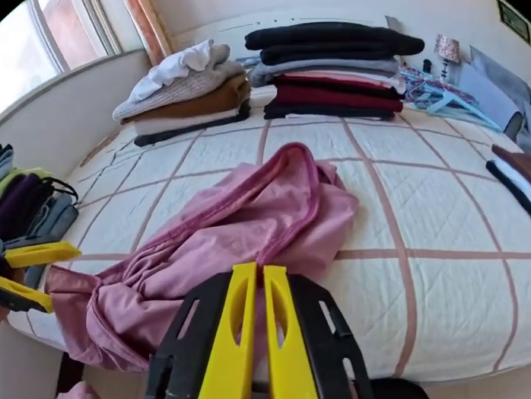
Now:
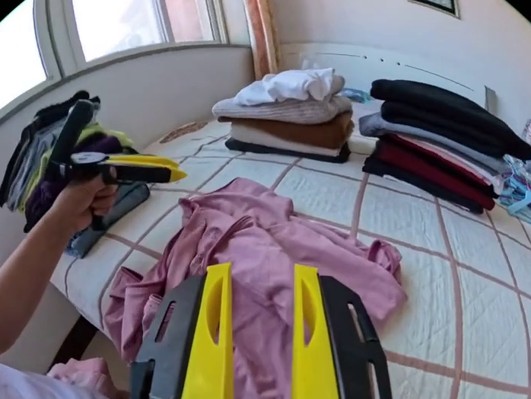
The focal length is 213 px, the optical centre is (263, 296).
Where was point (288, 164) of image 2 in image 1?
[194, 137]
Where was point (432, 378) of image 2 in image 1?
[373, 263]
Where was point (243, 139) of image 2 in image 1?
[149, 132]
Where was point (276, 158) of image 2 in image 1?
[182, 136]
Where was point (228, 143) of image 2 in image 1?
[137, 141]
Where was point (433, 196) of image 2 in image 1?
[338, 118]
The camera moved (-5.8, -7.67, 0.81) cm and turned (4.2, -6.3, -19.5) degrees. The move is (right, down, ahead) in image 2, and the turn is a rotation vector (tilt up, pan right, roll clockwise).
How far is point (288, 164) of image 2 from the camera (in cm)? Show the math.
Match in image 1: (194, 137)
Lens distortion: too large to triangulate
Depth by eye ~ 52.9 cm
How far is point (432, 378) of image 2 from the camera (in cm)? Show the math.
Match in image 1: (373, 263)
Lens distortion: too large to triangulate
Depth by eye ~ 20.8 cm
